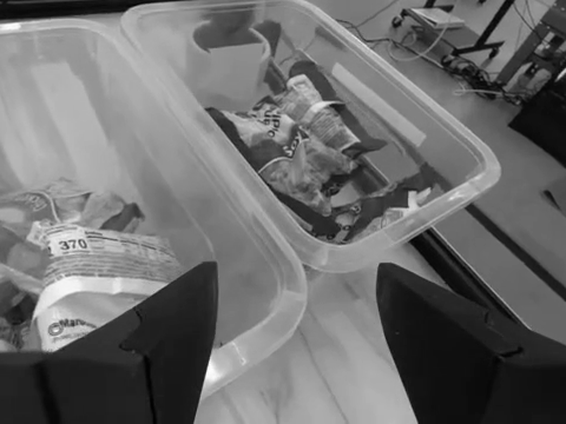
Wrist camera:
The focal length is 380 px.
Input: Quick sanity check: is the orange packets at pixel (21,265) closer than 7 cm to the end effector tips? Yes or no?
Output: no
